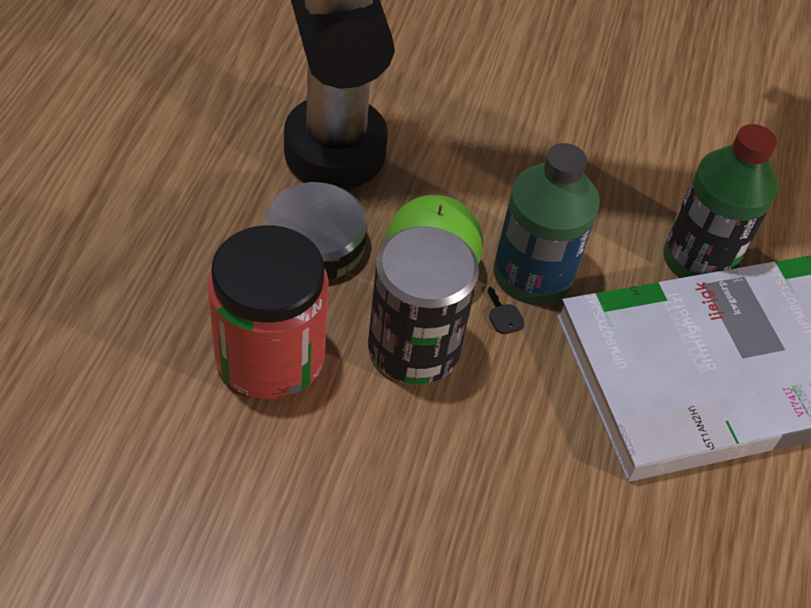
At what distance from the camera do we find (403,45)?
1.094 m

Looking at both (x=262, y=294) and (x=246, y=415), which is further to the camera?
(x=246, y=415)

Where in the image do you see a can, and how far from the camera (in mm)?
(421, 304), 774 mm

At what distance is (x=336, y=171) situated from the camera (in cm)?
95.0

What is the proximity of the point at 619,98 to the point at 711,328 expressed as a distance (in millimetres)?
290

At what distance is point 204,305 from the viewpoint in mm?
888

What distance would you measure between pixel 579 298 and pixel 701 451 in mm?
158

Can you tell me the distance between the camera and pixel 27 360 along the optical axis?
84.4 centimetres

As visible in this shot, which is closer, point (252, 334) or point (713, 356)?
point (252, 334)

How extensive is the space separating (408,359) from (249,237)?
14.9cm

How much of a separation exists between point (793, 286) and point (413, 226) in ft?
1.065

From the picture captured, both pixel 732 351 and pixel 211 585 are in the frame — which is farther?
pixel 732 351

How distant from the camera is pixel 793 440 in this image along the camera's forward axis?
0.850 meters

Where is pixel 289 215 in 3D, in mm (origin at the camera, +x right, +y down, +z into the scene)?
(-95, -72, 906)

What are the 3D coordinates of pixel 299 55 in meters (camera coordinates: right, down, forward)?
(-0.102, -0.240, 1.072)

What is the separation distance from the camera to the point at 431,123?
103.3cm

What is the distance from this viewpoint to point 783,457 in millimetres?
851

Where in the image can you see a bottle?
(546,227)

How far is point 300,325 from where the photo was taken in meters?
0.772
